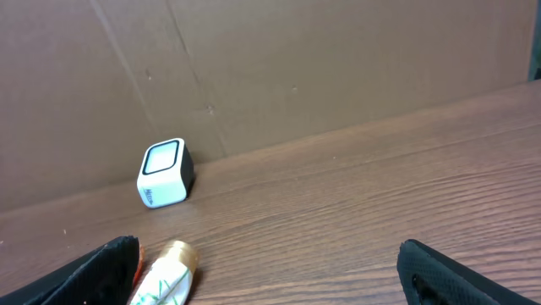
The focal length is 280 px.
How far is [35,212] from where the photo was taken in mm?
689

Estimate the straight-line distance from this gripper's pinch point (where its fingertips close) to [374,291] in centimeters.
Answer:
22.3

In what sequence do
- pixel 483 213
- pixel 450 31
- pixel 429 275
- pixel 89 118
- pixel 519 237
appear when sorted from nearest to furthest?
pixel 429 275 < pixel 519 237 < pixel 483 213 < pixel 450 31 < pixel 89 118

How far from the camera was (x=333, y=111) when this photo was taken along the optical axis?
0.613 m

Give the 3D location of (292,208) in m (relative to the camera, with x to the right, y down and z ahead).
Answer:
(0.037, 0.086, 0.413)

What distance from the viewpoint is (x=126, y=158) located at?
0.686 m

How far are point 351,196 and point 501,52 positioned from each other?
0.465m

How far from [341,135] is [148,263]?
429 millimetres

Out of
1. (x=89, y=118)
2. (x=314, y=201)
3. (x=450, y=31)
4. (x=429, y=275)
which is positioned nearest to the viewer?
(x=429, y=275)

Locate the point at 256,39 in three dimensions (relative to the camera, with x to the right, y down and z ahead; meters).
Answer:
(-0.023, -0.226, 0.553)

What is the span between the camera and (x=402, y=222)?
330 mm

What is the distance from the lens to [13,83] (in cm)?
61.5

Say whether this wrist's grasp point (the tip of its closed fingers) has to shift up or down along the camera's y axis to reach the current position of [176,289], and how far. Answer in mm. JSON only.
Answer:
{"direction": "down", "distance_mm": 113}

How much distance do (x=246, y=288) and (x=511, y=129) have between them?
476 millimetres

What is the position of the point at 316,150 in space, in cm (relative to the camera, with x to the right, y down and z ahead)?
(9.9, -0.2, 55.9)

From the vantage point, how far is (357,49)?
556 millimetres

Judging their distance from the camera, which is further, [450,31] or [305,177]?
[450,31]

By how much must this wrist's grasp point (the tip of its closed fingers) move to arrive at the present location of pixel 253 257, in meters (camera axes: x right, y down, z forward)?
(-0.019, 0.100, 0.253)

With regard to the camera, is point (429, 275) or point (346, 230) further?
point (346, 230)

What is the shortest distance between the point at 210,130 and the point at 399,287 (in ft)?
1.632

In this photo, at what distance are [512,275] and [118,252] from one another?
0.317m

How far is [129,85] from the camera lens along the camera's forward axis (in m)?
0.605

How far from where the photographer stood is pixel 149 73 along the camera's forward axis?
0.591 meters

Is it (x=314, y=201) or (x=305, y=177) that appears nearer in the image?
(x=314, y=201)

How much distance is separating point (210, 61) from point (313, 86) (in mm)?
223

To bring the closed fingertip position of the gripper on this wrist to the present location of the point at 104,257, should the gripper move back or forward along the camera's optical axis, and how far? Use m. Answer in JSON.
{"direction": "back", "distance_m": 0.018}

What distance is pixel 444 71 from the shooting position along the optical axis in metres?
0.568
